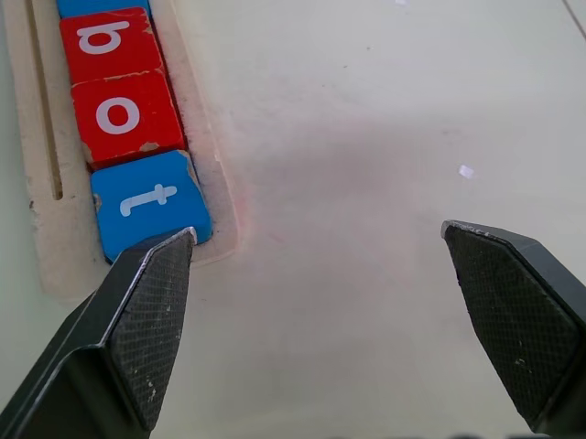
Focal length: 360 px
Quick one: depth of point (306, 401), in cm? 10
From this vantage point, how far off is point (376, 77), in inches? 6
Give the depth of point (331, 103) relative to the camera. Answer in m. 0.15
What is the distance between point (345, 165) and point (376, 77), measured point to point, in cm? 5
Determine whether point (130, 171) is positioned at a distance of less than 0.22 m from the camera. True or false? true
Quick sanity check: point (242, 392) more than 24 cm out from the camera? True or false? false
